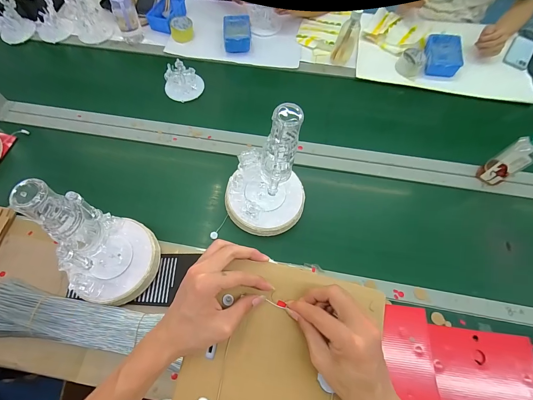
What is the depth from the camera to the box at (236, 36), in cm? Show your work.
Edges: (236, 15), (236, 53)
Physical size across the view ≈ 13.7 cm
Size in the image = 53 − 15 = 38 px
Focal length ≈ 270 px
Distance from the camera = focal length × physical size ÷ size in the image = 270 × 13.7 ÷ 38 = 97.3 cm
